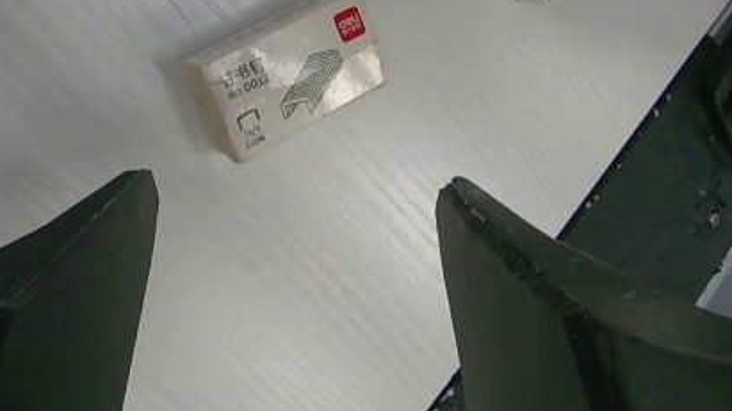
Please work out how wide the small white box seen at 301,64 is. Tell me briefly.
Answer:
It's about 31 mm across.
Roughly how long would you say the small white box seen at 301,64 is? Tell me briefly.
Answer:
Around 54 mm long.
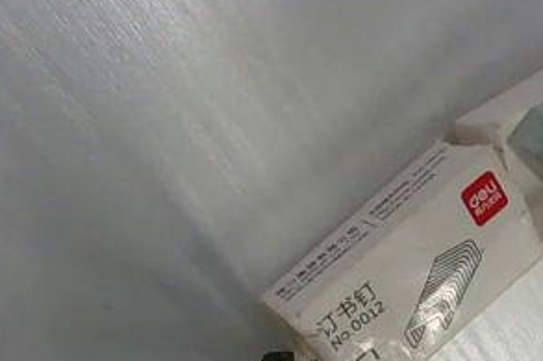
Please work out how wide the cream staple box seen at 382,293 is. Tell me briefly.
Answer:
It's about 30 mm across.
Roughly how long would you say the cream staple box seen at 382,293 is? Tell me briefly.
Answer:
Around 51 mm long.
